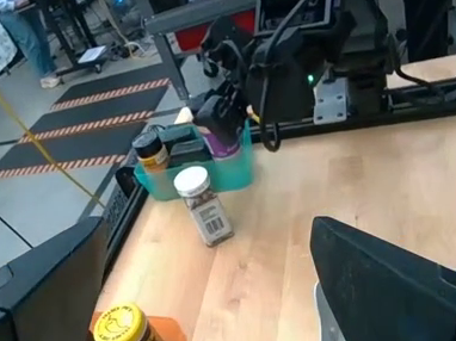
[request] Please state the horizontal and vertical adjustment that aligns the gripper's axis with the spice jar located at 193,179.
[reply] 1.7 cm to the right, 11.9 cm down
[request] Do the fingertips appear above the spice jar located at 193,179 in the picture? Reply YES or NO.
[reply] NO
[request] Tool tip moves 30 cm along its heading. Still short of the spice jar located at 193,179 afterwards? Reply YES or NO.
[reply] YES
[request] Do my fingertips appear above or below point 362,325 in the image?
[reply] above
